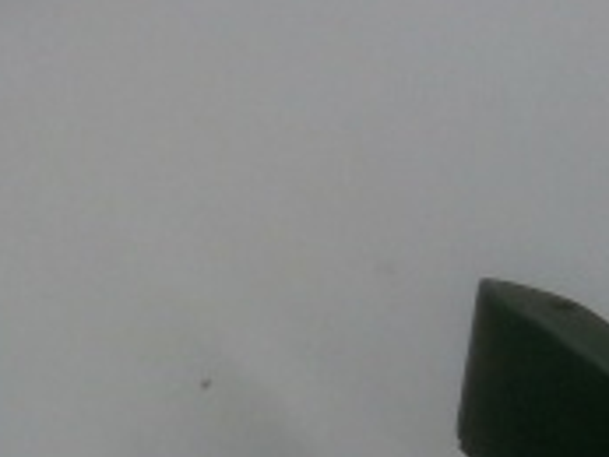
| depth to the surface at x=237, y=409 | 195 millimetres |
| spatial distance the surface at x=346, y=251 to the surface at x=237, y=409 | 60 millimetres |
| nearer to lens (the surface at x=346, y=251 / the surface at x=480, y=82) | The surface at x=346, y=251 |
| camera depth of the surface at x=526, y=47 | 294 millimetres |
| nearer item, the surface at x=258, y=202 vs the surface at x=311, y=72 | The surface at x=258, y=202 |
